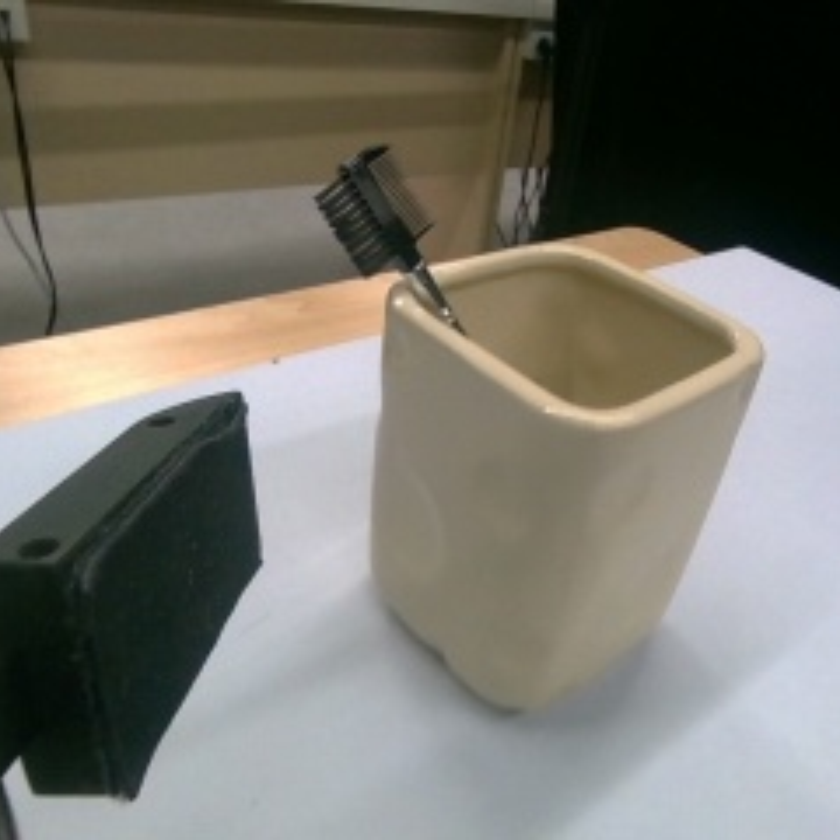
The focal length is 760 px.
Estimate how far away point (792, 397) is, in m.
0.408
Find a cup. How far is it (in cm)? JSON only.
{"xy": [554, 463], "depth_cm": 16.7}
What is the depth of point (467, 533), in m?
0.195
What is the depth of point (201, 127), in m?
1.434
